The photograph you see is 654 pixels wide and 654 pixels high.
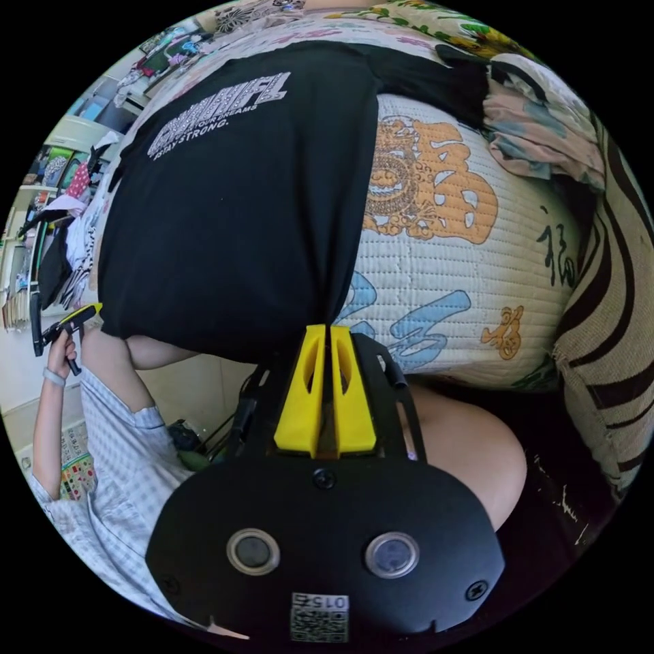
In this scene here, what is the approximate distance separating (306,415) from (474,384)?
6.99 inches

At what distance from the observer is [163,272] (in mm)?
168

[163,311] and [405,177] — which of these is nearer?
[405,177]

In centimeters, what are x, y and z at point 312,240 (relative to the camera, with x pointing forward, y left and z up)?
(14.3, 1.3, 7.4)

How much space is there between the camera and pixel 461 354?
0.455ft

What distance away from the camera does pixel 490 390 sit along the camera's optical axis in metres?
0.154

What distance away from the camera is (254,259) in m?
0.154

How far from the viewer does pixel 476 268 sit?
12.3 centimetres

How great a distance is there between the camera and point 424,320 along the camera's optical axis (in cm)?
13.7

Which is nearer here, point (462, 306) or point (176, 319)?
point (462, 306)

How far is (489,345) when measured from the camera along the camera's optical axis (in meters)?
0.132

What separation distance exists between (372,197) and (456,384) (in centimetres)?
18.9

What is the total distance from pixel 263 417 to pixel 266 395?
0.011 m

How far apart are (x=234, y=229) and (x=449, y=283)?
0.193 metres

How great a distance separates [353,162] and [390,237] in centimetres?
7.7

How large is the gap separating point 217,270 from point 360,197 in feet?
0.469

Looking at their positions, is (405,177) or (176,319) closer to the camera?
(405,177)

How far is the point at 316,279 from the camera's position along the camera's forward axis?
0.496 feet

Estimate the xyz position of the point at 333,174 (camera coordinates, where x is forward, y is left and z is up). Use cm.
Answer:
(13.1, -0.4, 13.3)

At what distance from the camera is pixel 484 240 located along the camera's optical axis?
119 mm

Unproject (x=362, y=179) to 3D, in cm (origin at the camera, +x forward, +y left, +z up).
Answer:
(12.9, -2.8, 12.7)
